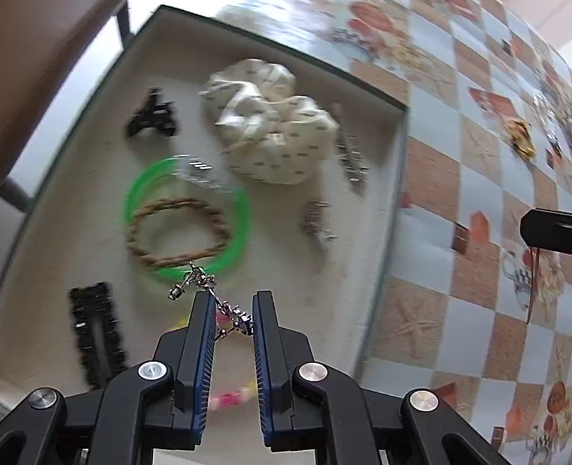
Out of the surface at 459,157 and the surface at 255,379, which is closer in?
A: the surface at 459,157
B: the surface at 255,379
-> B
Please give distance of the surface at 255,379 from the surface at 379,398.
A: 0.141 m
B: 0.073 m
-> A
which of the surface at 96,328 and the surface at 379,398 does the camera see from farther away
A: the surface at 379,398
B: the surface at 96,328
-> B
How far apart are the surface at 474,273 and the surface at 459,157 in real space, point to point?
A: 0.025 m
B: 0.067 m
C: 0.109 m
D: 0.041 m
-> C
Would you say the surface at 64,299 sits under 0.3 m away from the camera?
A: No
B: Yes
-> B
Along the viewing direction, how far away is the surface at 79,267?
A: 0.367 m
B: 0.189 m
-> B
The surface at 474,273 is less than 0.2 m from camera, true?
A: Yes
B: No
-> B
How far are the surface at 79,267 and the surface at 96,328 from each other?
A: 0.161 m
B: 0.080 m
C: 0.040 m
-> C
